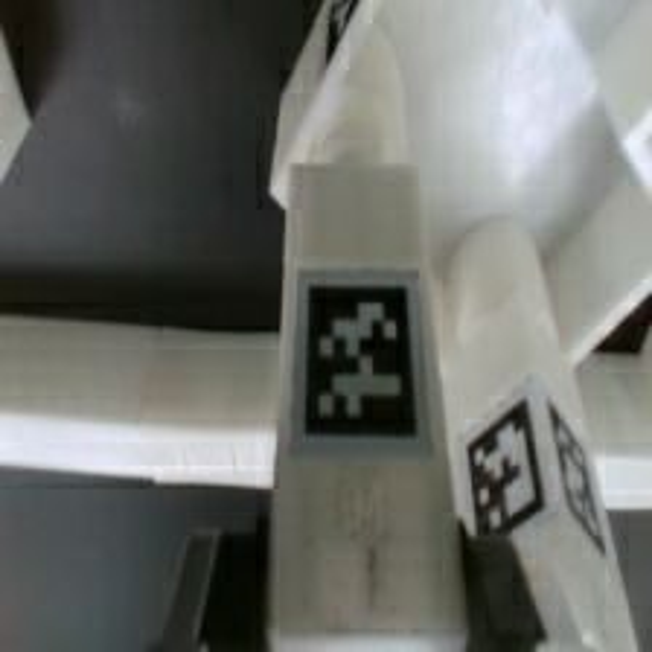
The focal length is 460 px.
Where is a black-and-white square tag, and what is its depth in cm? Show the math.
Pixel: (505, 461)
Edge pixels: (471, 473), (537, 463)
Apparent size = √((537 - 471)² + (473 - 463)²) = 67 px
Physical size ≈ 1.8 cm
Distance = focal length × physical size / apparent size = 460 × 1.8 / 67 = 12.4 cm
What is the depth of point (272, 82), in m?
0.15
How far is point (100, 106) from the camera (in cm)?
15.8
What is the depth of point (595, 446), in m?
0.17
